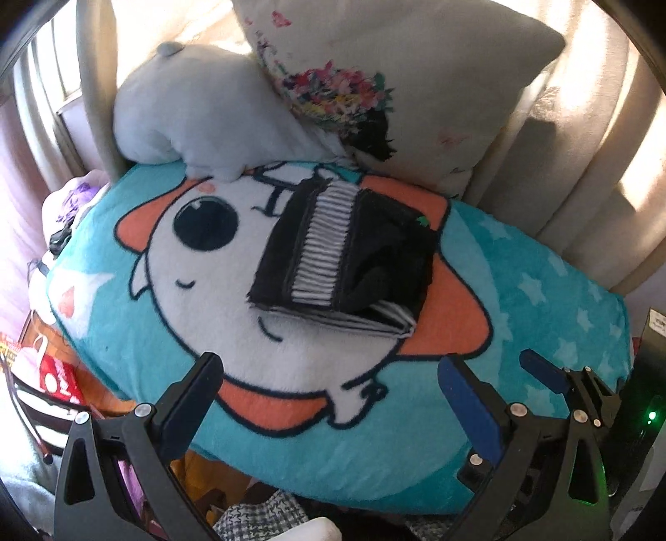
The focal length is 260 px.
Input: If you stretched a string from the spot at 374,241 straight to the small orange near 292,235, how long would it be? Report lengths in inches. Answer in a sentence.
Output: I can't find the small orange in this picture.
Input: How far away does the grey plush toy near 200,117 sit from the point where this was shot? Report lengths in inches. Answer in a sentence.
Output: The camera's distance to the grey plush toy near 200,117 comes out to 10.4 inches.
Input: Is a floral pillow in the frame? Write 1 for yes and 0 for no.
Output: 1
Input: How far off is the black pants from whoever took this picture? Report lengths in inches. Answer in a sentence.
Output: The distance from the camera to the black pants is 9.0 inches.
